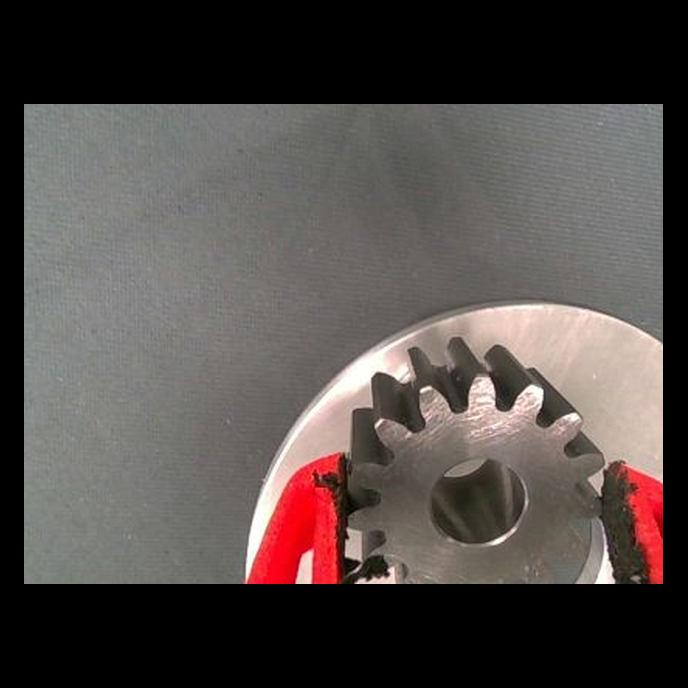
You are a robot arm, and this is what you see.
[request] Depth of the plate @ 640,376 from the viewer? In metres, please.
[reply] The plate @ 640,376 has a depth from the camera of 0.150 meters.
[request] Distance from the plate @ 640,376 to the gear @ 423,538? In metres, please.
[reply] The segment joining the gear @ 423,538 and the plate @ 640,376 has a length of 0.088 meters.
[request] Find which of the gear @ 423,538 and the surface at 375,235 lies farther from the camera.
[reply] Of the gear @ 423,538 and the surface at 375,235, the one sitting further away is the surface at 375,235.
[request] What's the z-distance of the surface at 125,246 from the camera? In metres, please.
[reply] From the viewpoint of this photo, the surface at 125,246 is 0.142 meters away.
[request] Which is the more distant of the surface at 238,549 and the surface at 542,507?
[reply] Of the pair the surface at 238,549 and the surface at 542,507, the one farther out is the surface at 238,549.
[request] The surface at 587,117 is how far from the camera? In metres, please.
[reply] Seen from the camera, the surface at 587,117 lies at a depth of 0.143 meters.
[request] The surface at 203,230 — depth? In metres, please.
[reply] The camera sees the surface at 203,230 at a depth of 0.142 meters.
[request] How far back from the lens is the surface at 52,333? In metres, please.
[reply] The estimated depth of the surface at 52,333 from the camera is 0.145 meters.
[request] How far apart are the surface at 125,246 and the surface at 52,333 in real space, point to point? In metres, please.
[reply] The surface at 52,333 lies at a distance from the surface at 125,246 of about 0.026 meters.
